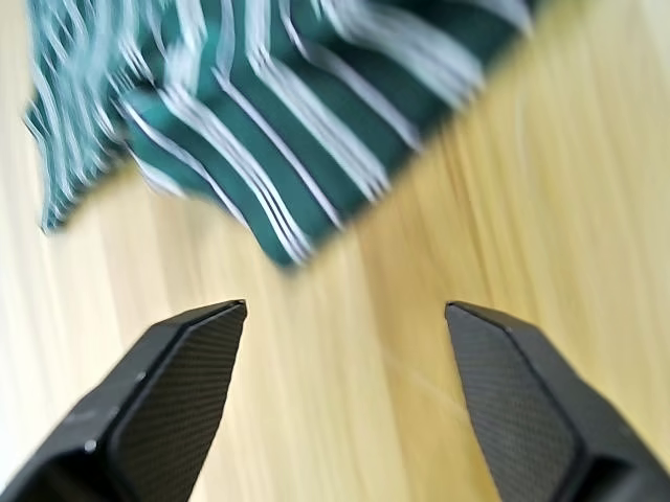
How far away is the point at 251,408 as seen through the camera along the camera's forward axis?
6.87 inches

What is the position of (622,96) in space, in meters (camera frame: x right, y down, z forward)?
(0.087, -0.054, 0.096)

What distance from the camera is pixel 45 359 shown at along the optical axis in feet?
1.087

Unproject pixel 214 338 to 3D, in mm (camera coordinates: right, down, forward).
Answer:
(-31, 16, 79)

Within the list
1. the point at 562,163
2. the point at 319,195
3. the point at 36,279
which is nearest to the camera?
the point at 562,163

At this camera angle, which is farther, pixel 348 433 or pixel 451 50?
pixel 348 433

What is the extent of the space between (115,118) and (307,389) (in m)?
0.203

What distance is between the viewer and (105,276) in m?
0.247

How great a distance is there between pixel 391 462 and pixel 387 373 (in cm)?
3.9

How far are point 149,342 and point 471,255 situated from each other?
0.359 feet

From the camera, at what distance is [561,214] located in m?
0.107

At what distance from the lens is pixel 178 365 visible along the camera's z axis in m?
0.066

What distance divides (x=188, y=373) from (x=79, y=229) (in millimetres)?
273

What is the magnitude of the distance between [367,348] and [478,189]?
0.078 metres

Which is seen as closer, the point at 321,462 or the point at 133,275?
the point at 321,462

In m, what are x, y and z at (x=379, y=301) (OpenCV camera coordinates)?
(0.017, 0.012, 0.134)

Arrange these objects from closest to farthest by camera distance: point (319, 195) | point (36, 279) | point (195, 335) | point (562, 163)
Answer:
point (195, 335), point (562, 163), point (319, 195), point (36, 279)

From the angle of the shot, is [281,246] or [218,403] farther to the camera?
[281,246]

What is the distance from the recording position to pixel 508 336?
0.224ft

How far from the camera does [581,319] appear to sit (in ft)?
0.348

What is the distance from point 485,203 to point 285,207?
85mm

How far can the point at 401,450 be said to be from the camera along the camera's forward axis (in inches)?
5.27

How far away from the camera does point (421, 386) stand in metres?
0.128
